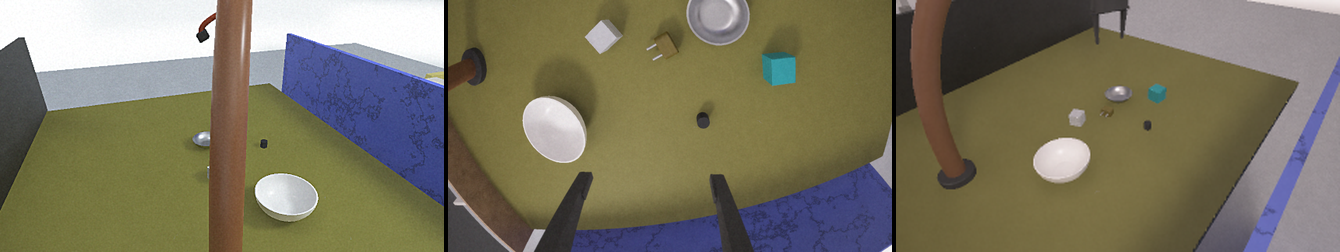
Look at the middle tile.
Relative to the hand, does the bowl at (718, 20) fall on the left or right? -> right
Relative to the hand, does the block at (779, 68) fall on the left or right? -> right
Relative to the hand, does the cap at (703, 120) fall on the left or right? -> right
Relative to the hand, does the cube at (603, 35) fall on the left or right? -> left
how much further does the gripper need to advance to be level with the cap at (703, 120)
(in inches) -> 9.1
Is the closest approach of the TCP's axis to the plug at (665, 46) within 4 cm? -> yes
